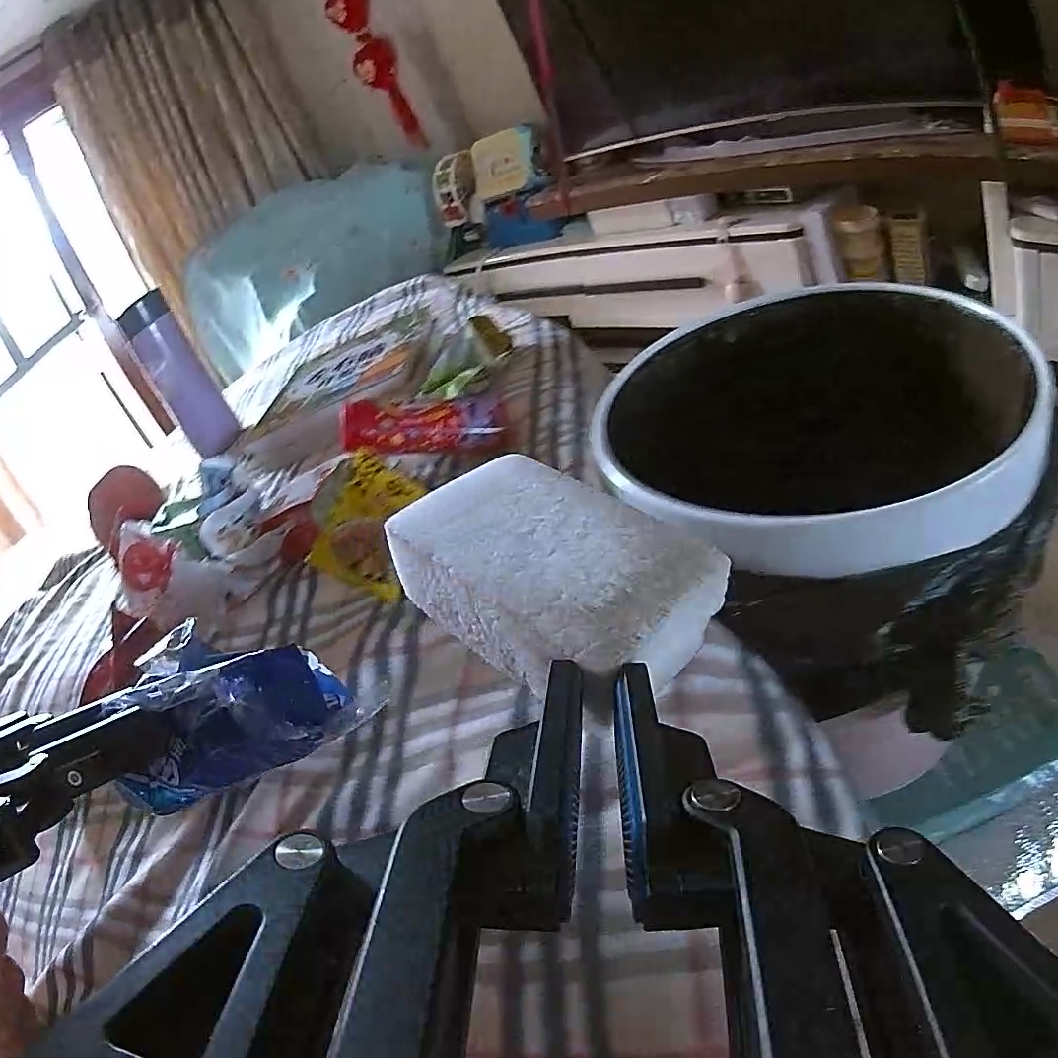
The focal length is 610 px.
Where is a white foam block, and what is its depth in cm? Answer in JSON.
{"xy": [535, 567], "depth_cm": 14.2}
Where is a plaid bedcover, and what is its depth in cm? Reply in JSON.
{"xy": [596, 1021], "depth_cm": 11.1}
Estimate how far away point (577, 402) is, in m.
0.338
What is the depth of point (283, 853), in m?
0.066
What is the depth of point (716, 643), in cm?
19.0
